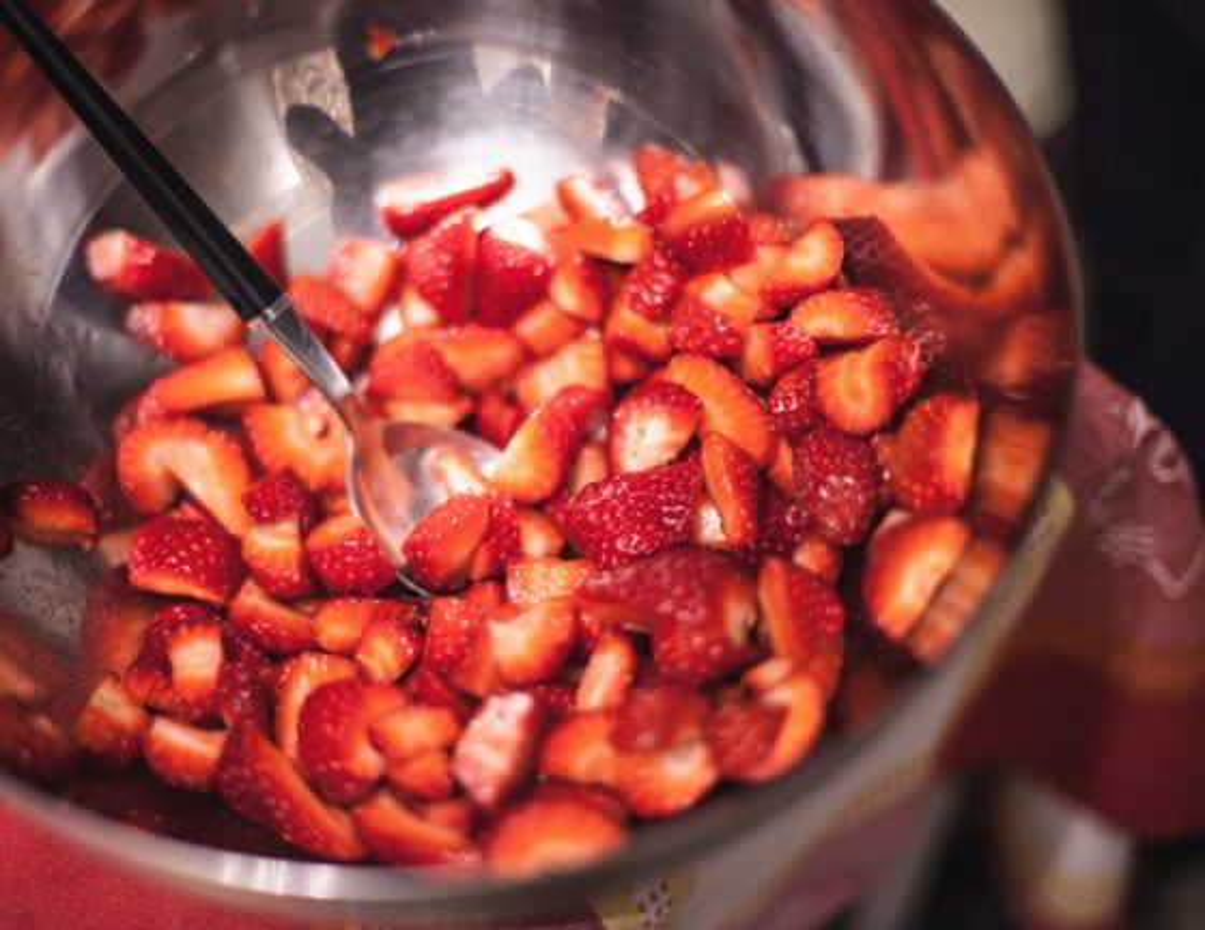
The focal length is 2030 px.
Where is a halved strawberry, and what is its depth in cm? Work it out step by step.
Position in the image: (280, 797)
Endpoints: (224, 748), (356, 860)
Size in the image = √((356 - 224)² + (860 - 748)²) = 173 px
Physical size ≈ 3.7 cm
Depth = focal length · physical size / size in the image = 2030 · 3.7 / 173 = 43.4 cm
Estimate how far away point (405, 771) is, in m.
0.441
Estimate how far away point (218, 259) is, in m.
0.481
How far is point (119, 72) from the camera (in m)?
0.526
